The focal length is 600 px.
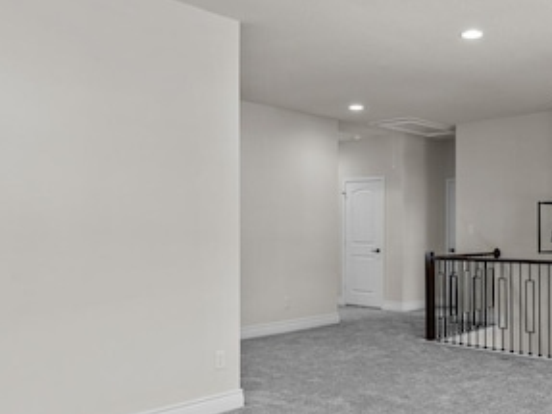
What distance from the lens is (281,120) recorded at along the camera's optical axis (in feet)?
24.6

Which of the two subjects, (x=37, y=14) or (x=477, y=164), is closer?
(x=37, y=14)

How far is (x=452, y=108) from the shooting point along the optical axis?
23.3 feet

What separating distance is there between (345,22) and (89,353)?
8.89ft

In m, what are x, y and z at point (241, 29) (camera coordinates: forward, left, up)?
(4.53, 0.22, 1.27)

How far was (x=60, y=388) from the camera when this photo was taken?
11.3ft

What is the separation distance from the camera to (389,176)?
9.17 meters

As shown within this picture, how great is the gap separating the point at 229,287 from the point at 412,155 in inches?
226

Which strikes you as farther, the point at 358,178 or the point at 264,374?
the point at 358,178

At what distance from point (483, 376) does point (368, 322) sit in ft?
10.2

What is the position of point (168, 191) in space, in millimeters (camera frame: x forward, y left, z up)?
(3930, 648, 89)

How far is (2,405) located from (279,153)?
4.74m

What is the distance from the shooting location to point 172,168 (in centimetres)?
396

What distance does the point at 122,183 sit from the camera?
374 centimetres

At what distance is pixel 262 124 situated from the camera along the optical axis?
7.29 meters

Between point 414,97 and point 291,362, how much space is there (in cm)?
313

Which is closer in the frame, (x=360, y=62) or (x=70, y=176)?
(x=70, y=176)

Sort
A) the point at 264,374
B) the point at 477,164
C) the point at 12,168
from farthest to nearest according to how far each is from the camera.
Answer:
the point at 477,164
the point at 264,374
the point at 12,168

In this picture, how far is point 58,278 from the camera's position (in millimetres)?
3467

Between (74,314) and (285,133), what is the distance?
446cm

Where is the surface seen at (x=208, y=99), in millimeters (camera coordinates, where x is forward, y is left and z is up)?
(4158, 419, 707)

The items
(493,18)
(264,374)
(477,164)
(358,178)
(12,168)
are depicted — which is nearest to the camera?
(12,168)

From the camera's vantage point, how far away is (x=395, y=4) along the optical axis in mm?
3912
